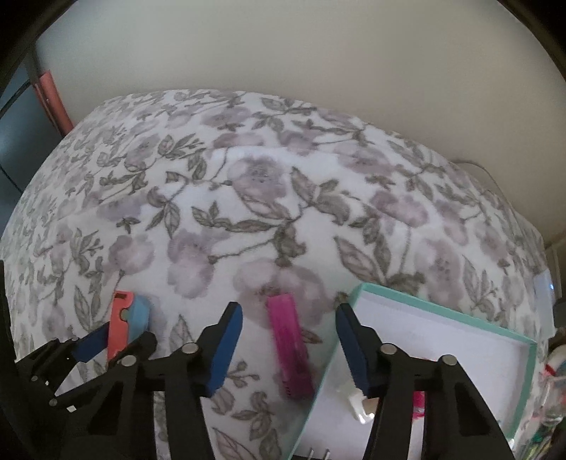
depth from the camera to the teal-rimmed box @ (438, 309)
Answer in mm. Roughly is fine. About 141 mm.
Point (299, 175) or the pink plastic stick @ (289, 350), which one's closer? The pink plastic stick @ (289, 350).
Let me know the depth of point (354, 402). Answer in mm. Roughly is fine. About 110 mm.
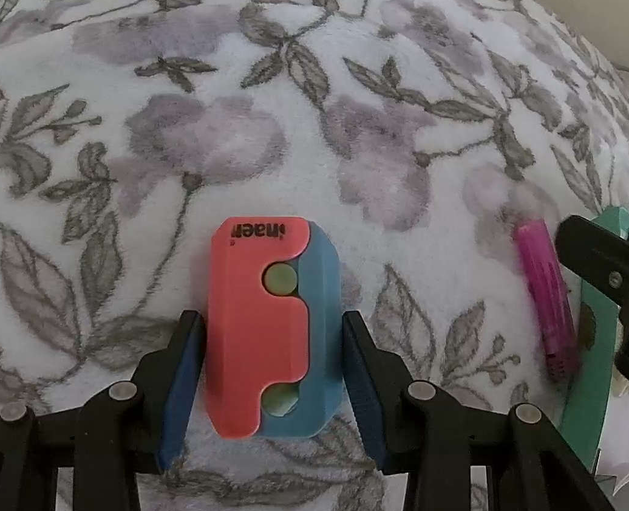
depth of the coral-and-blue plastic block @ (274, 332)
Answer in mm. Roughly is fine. About 107 mm.
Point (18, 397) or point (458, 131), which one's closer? Point (18, 397).
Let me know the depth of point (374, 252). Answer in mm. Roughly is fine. About 148 mm.
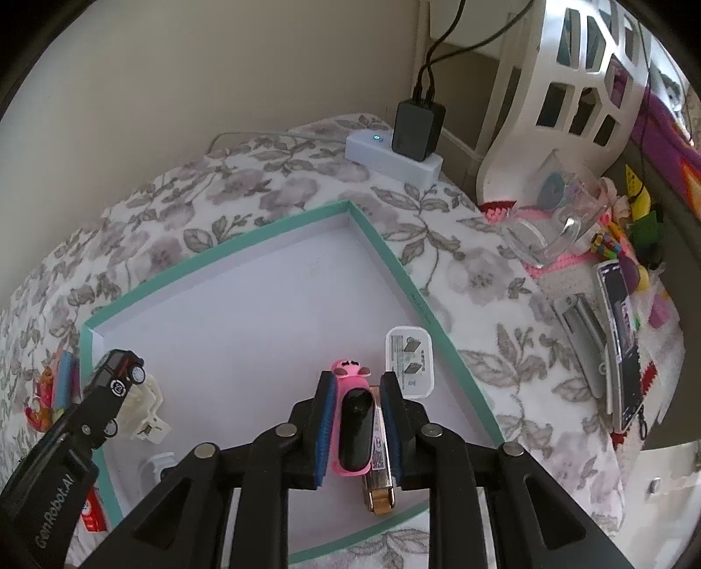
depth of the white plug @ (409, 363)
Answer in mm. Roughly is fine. About 145 mm.
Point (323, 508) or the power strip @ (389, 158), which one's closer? Point (323, 508).
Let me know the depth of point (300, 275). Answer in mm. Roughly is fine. About 220 mm.
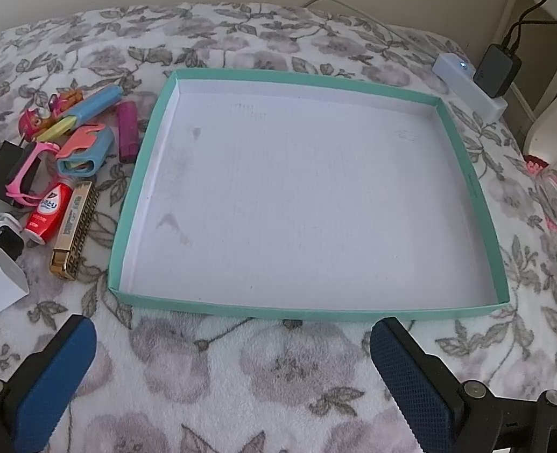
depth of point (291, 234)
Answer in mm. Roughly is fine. About 251 mm.
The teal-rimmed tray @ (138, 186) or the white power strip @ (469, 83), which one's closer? The teal-rimmed tray.
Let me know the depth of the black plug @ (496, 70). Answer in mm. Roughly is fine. About 321 mm.
